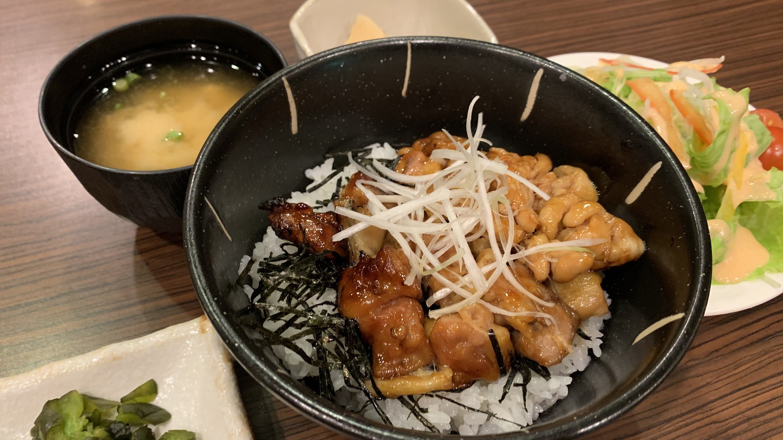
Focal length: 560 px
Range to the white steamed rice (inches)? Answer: Approx. 7.3 inches.
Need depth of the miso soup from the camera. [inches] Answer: Approx. 10.2 inches.
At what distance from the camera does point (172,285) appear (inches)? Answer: Approx. 9.7 inches.
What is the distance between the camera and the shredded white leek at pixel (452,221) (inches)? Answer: Approx. 7.7 inches.
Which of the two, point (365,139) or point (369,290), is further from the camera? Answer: Point (365,139).
